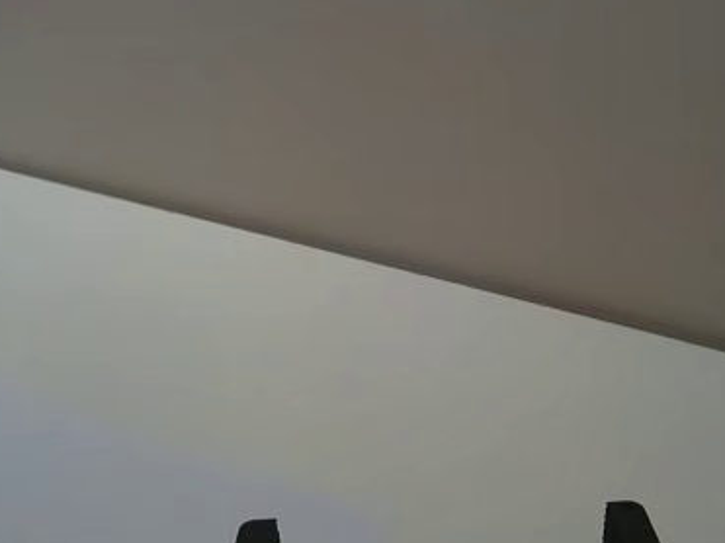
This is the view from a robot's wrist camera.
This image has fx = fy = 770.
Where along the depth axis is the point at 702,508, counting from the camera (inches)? 11.8 in.
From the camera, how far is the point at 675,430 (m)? 0.334 m.
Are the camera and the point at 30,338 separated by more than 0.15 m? Yes.
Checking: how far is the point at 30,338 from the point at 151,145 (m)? 0.153 m.
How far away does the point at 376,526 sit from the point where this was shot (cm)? 29.2 cm.
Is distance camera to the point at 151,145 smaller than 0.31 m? No.
